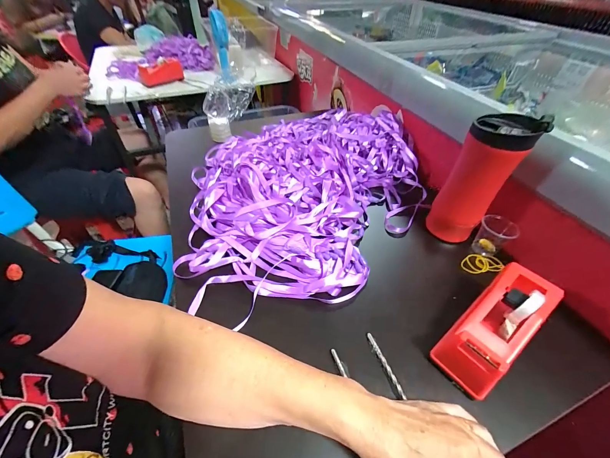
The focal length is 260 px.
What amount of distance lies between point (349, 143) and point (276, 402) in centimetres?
48.4

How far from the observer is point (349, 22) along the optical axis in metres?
1.55

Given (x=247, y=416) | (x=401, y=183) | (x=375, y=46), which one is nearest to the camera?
(x=247, y=416)

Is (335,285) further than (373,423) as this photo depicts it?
Yes

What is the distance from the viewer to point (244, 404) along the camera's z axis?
23.7 centimetres

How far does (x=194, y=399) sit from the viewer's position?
238mm

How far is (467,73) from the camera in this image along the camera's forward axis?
3.833 feet

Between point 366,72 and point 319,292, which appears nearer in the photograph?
point 319,292

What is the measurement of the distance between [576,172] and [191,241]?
0.54 meters

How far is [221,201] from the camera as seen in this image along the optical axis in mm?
455

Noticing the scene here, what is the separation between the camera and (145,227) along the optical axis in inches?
41.77

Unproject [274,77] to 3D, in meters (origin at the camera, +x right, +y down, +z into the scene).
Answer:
(-0.142, -0.701, 1.228)

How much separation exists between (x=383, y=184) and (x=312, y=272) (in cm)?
27.3

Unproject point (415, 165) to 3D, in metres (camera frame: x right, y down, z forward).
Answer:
(0.232, -0.133, 0.553)

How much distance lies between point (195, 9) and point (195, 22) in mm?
79

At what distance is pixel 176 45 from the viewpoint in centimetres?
123.1

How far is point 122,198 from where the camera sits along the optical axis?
3.390ft

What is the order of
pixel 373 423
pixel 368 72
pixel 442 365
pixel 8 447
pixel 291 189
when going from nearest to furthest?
pixel 8 447 → pixel 373 423 → pixel 442 365 → pixel 291 189 → pixel 368 72

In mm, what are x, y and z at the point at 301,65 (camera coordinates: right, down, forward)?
(-15, -743, 1203)

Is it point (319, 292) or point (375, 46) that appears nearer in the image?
point (319, 292)

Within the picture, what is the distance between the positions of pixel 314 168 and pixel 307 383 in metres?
0.38

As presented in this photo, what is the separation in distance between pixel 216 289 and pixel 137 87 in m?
1.12

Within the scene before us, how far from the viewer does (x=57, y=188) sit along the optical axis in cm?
99.4
